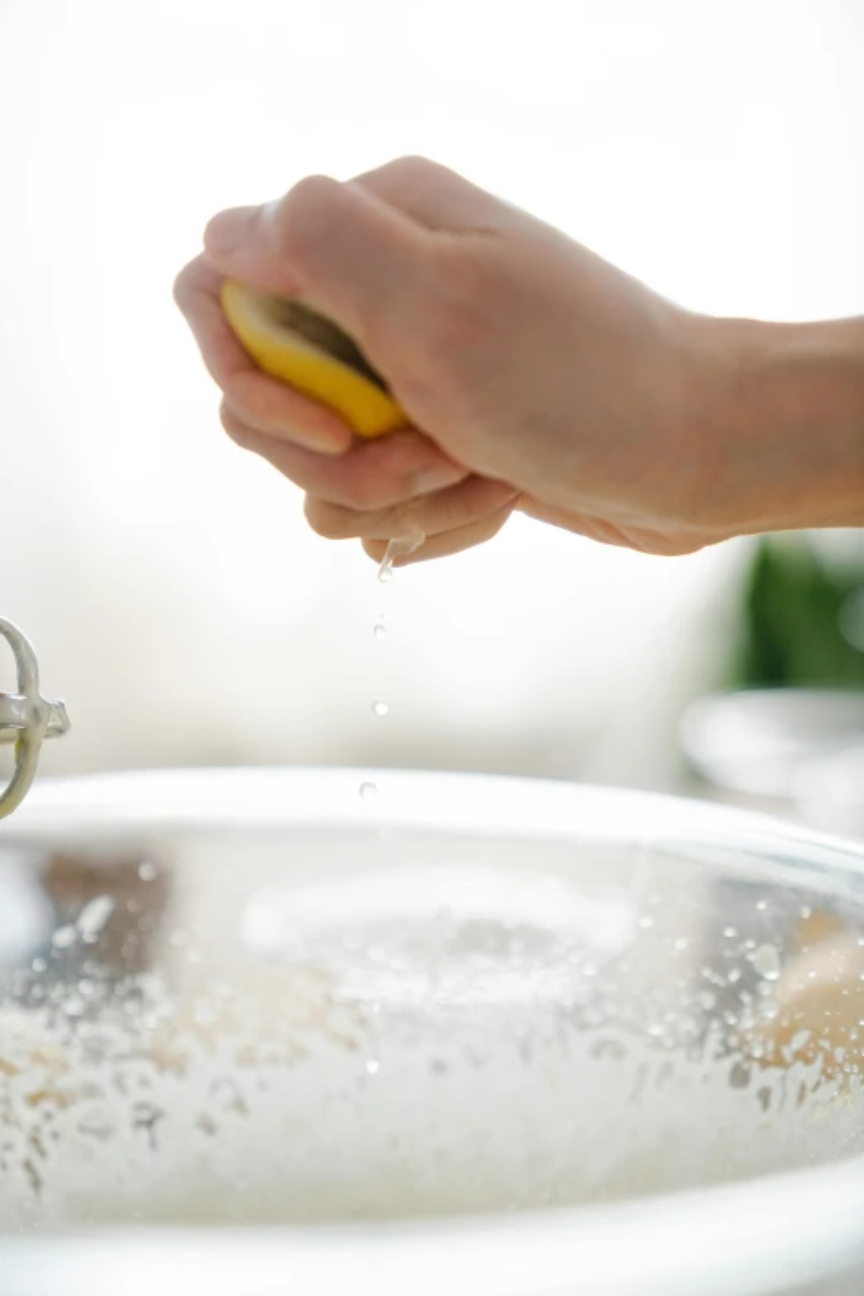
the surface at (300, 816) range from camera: 69.4 cm
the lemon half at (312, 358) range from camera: 54.0 cm
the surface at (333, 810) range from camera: 69.2 cm
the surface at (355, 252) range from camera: 51.1 cm
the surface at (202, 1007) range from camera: 62.6 cm
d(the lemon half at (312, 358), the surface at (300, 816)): 19.8 cm
